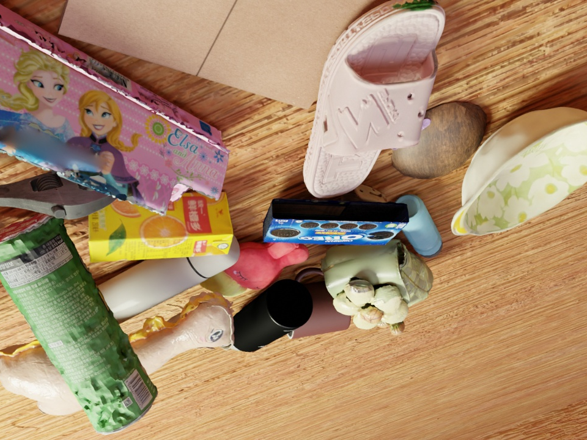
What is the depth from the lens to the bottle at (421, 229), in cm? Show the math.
Opposite edges: (402, 196), (433, 255)
Actual size across the view: about 8.7 cm
Apparent size = sqrt((433 - 402)^2 + (255 - 196)^2) = 67 px
Focal length: about 560 px
Distance = focal length * actual size / apparent size = 560 * 8.7 / 67 = 72.7 cm
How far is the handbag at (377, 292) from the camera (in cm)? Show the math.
Opposite edges: (324, 281), (433, 281)
Actual size across the view: about 14.4 cm
Apparent size = 433 - 324 = 109 px
Distance = focal length * actual size / apparent size = 560 * 14.4 / 109 = 74.0 cm
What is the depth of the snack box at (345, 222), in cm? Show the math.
Opposite edges: (263, 221), (407, 223)
Actual size across the view: about 16.1 cm
Apparent size = sqrt((407 - 263)^2 + (223 - 221)^2) = 144 px
Distance = focal length * actual size / apparent size = 560 * 16.1 / 144 = 62.6 cm
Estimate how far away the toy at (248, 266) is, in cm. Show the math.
Opposite edges: (201, 285), (308, 250)
Actual size across the view: about 13.6 cm
Apparent size = sqrt((308 - 201)^2 + (285 - 250)^2) = 113 px
Distance = focal length * actual size / apparent size = 560 * 13.6 / 113 = 67.4 cm
